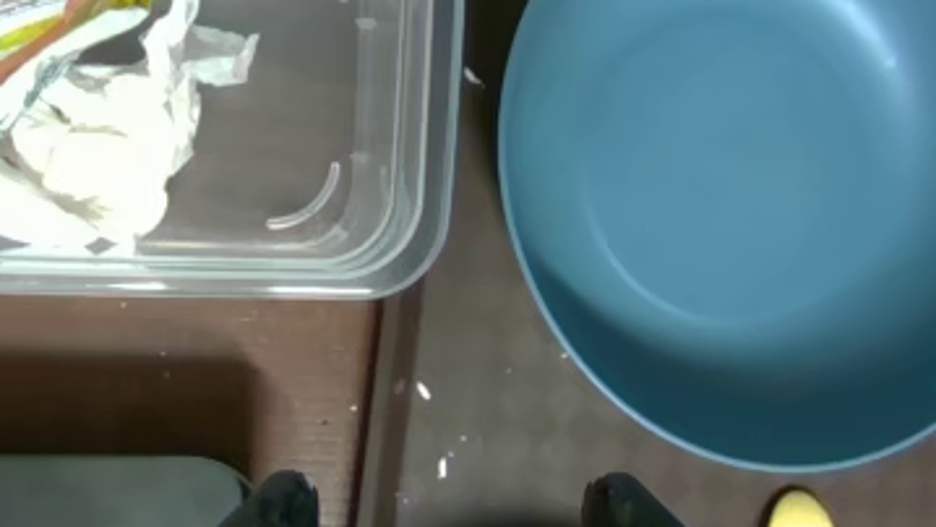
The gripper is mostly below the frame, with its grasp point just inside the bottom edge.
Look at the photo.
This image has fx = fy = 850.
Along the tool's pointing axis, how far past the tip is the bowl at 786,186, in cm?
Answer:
around 22.5 centimetres
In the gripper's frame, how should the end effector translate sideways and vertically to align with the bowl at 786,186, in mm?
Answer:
right: 129 millimetres, then down: 59 millimetres
